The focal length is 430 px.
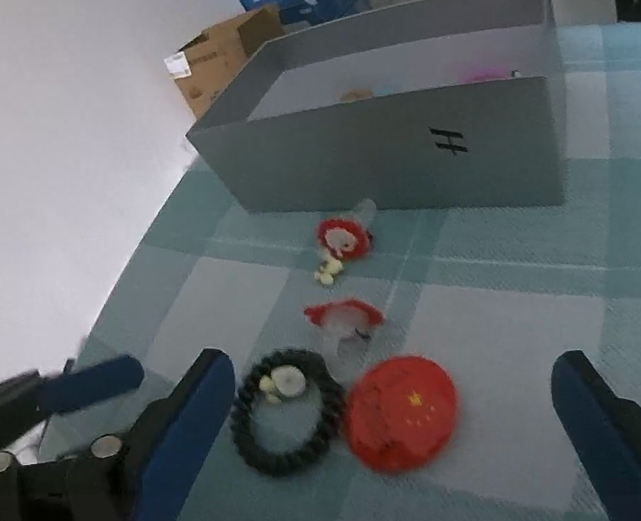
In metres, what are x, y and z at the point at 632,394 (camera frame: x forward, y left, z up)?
(0.103, -0.094, -0.044)

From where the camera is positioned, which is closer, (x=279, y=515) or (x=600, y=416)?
(x=600, y=416)

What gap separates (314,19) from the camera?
43.47 inches

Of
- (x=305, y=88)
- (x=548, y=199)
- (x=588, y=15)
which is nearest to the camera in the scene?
(x=548, y=199)

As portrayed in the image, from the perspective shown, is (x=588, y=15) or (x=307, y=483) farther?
(x=588, y=15)

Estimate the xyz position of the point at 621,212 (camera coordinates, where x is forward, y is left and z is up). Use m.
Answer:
(0.139, -0.117, 0.018)

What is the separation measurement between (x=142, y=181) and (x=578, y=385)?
1100 mm

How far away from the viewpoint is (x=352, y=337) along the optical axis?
6.74 inches

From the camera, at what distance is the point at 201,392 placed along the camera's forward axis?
0.10m

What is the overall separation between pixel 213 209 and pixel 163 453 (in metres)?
0.22

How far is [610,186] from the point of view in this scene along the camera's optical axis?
148 mm

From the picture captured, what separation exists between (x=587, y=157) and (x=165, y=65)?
1102 millimetres

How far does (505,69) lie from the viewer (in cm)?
20.0

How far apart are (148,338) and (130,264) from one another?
7.9 centimetres

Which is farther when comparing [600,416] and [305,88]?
[305,88]

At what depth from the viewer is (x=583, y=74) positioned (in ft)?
0.63

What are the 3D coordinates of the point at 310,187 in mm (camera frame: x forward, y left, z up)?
(212, 5, 36)

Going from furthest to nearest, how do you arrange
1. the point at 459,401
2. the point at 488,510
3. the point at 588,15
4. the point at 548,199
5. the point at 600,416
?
the point at 588,15 > the point at 548,199 > the point at 459,401 > the point at 488,510 > the point at 600,416

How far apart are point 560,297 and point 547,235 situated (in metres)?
0.03

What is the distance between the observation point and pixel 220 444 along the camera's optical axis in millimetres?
170

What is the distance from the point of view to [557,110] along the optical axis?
0.14 meters

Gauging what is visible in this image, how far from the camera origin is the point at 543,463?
108 mm

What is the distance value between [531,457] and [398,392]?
0.05 meters
